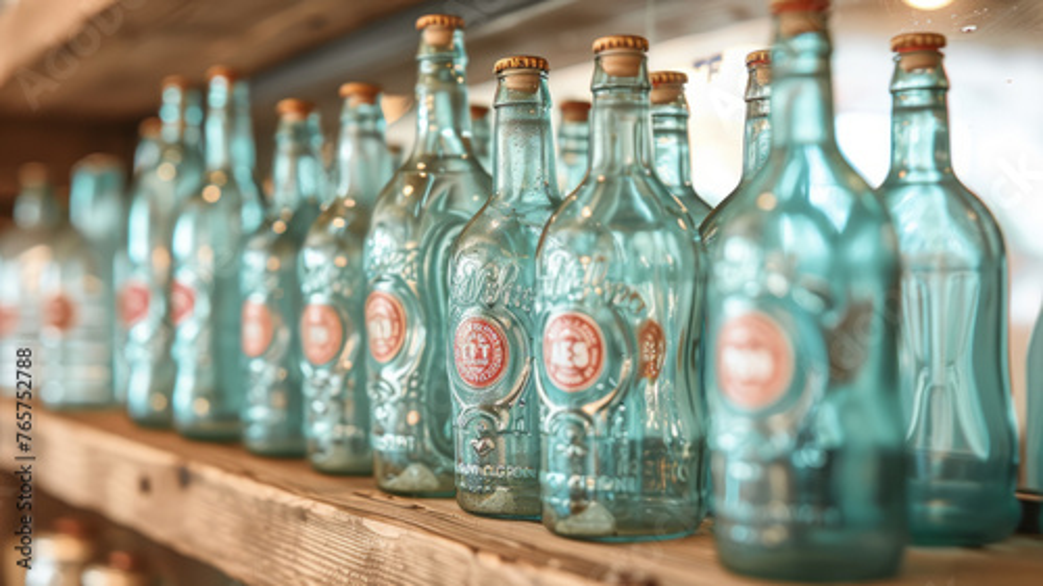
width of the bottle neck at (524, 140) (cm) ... 3.2
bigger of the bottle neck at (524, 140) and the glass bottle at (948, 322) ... glass bottle
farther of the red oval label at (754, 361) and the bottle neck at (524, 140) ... bottle neck
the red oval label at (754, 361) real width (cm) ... 4.0
